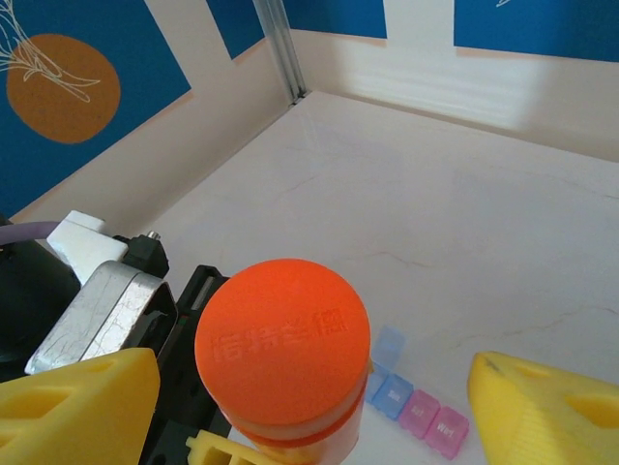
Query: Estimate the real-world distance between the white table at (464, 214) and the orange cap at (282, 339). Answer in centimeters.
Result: 48.9
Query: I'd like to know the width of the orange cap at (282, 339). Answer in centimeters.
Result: 4.7
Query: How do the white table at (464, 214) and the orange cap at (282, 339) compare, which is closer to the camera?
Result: orange cap
